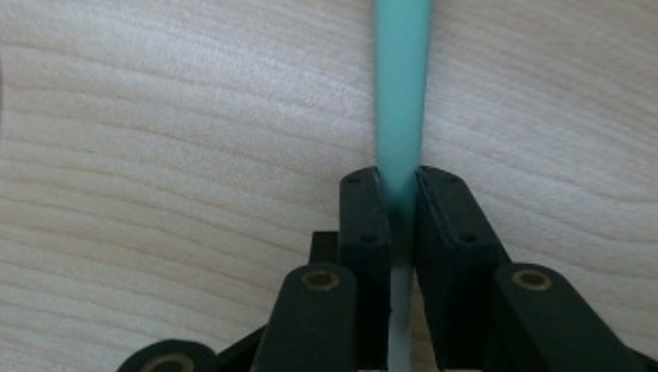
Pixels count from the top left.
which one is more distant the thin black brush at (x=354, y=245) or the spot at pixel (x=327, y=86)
thin black brush not visible
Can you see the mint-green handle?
yes
